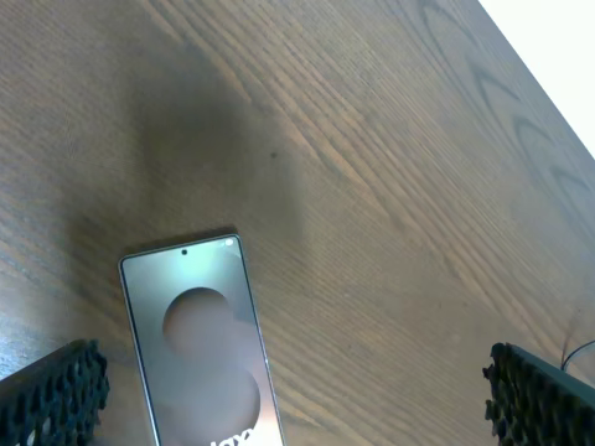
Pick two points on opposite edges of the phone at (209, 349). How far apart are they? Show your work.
Physical span: about 7.6 cm
Edges: (138, 364), (260, 339)
Span in the image = sqrt((260 - 138)^2 + (364 - 339)^2) = 125 px
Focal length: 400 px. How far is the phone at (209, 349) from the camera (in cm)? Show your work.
Depth = focal length * physical span / span in the image = 400 * 7.6 / 125 = 24.3 cm
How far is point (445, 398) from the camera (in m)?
0.376
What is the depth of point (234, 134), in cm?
29.1
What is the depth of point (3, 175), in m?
0.212
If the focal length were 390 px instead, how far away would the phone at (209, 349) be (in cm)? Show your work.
Depth = focal length * physical span / span in the image = 390 * 7.6 / 125 = 23.7 cm
